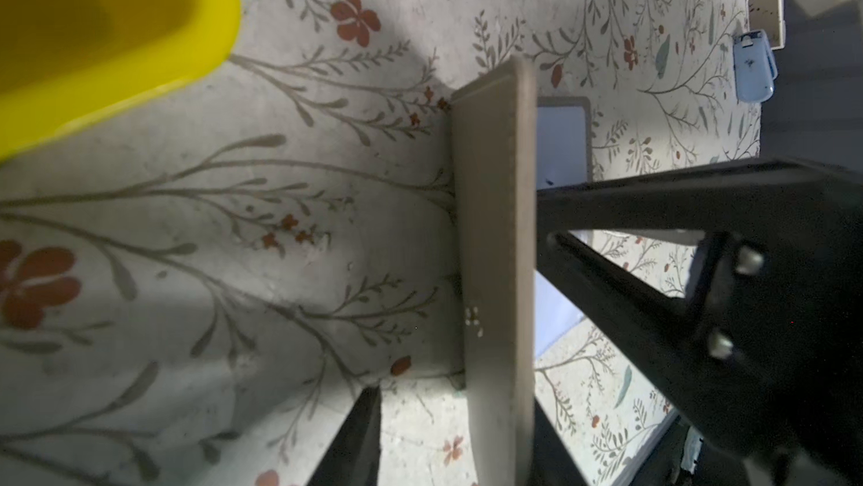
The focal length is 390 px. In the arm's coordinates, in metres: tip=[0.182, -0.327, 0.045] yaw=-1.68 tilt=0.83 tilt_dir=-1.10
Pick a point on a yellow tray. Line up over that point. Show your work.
Yellow tray: at (70, 9)
Going straight down, the gripper lands at: (366, 364)
Offset right in the picture ≈ -0.062 m
Offset up in the picture ≈ 0.082 m
Picture right, in the arm's axes = (cos(yaw), sin(yaw)) = (cos(-1.68), sin(-1.68)) = (-0.109, -0.994)
Picture up, in the arm's axes = (-sin(yaw), cos(yaw)) = (0.994, -0.109)
Move = offset right * picture right + offset up * picture up = -0.062 * (-0.109, -0.994) + 0.082 * (0.994, -0.109) = (0.088, 0.053) m
Target = tip + move = (0.182, -0.327) + (0.088, 0.053) = (0.270, -0.274) m
Distance to move = sqrt(0.088^2 + 0.053^2) = 0.103 m
Already lined up (within 0.02 m)? 0.103 >= 0.02, so no
